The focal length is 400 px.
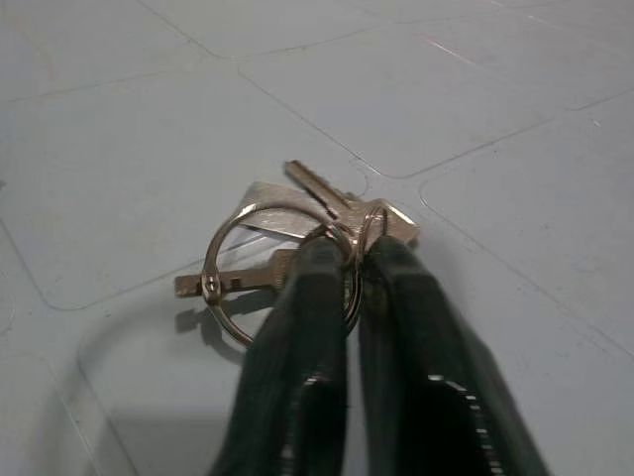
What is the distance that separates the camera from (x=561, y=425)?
9.0 cm

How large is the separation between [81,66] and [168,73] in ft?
0.119

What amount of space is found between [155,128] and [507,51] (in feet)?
0.657

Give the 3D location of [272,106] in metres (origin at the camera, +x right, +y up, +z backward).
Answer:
(-0.018, 0.052, -0.165)

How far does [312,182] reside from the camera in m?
0.134

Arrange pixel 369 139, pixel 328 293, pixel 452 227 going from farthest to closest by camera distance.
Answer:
pixel 369 139, pixel 452 227, pixel 328 293

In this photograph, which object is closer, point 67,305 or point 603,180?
point 67,305

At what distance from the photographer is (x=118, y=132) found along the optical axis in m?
0.144

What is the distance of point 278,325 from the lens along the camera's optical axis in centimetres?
7.1

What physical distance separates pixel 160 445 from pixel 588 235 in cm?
14.1

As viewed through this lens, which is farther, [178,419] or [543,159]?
[543,159]

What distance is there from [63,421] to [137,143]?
93mm

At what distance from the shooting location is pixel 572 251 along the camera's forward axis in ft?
0.423

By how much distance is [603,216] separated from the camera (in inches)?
5.60

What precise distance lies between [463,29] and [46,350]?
0.263m

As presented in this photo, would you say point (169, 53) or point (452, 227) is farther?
point (169, 53)

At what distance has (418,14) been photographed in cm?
25.1

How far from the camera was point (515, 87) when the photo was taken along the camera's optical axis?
200mm

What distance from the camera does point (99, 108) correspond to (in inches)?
5.99

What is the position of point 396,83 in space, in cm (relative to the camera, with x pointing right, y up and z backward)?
(3.7, 7.1, -18.9)

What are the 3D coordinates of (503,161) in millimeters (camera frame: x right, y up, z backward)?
(73, 29, -157)

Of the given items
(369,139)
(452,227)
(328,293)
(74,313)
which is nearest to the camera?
(328,293)

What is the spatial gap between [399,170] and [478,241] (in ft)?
0.124
